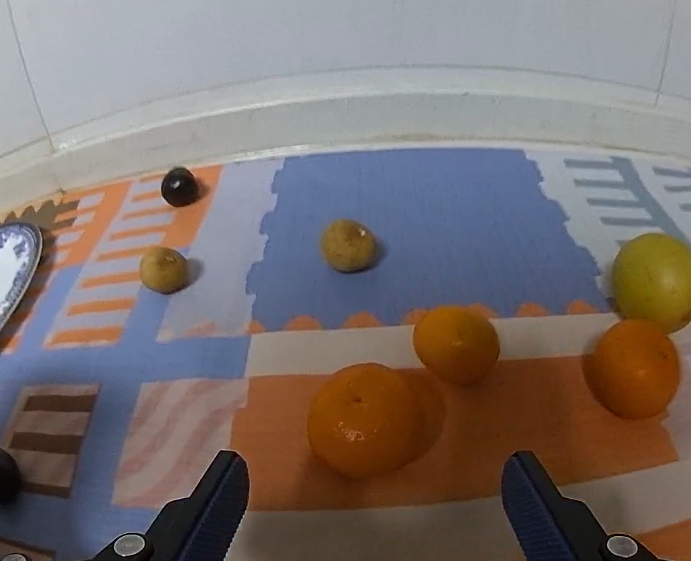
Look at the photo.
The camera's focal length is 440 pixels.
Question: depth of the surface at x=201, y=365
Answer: 193 mm

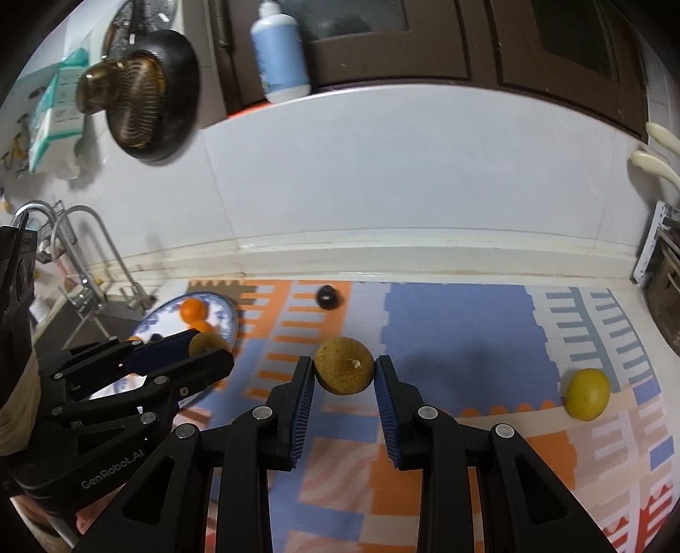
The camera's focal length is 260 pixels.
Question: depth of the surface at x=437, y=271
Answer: 340 mm

